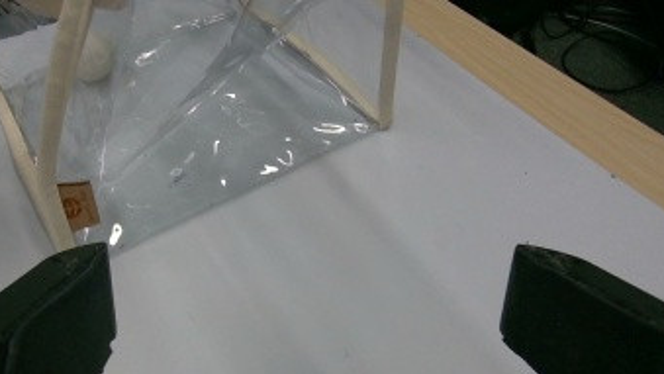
Question: depth check: moving the white ball to the small tan label, does it go closer to the camera or farther from it? Answer in JSON.
Answer: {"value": "closer"}

Question: Is the small tan label thinner than 3 centimetres in width? Answer in JSON.
Answer: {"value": true}

Question: Up or down: where is the small tan label in the image relative to the white ball? Answer in JSON.
Answer: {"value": "down"}

Question: To get the white ball to the horizontal middle of the wrist-camera image, which way does it need to be moved sideways? Answer in JSON.
Answer: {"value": "right"}

